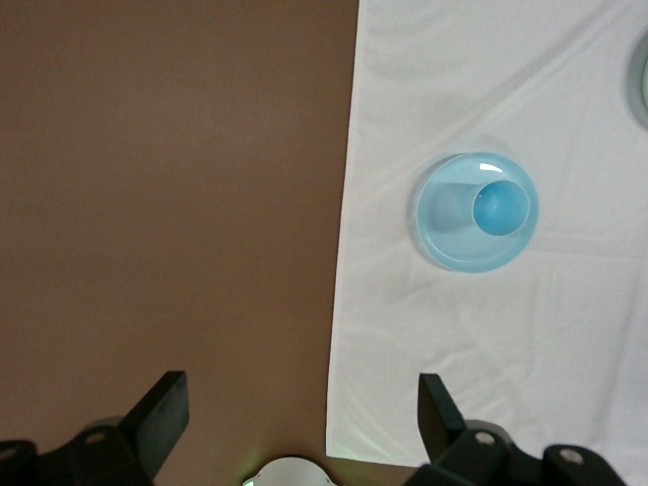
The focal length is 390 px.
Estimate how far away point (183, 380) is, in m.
0.15
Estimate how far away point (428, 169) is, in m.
0.59
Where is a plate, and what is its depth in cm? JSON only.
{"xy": [462, 248], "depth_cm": 61.1}
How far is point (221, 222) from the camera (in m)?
0.62
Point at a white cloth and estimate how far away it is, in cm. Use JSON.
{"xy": [537, 341], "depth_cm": 64.4}
